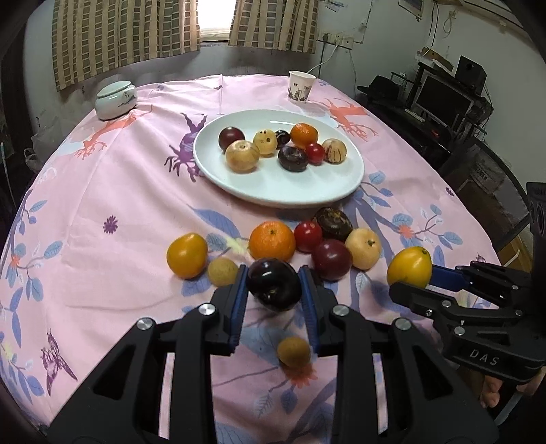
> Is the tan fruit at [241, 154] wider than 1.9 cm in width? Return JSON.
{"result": true}
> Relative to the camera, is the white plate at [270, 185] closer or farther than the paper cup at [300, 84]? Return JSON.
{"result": "closer"}
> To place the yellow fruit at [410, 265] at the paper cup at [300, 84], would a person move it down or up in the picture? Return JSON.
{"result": "up"}
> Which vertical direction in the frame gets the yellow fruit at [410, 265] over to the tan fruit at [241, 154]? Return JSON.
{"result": "up"}
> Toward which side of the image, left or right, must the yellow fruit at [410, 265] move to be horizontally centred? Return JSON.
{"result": "left"}
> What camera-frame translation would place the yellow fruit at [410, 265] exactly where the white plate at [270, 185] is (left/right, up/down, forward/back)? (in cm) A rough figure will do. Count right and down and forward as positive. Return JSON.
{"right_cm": -10, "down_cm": -8, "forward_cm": 14}
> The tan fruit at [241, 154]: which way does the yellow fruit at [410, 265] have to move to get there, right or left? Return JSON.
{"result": "left"}
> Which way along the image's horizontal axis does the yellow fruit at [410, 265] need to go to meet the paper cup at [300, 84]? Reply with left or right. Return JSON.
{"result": "left"}
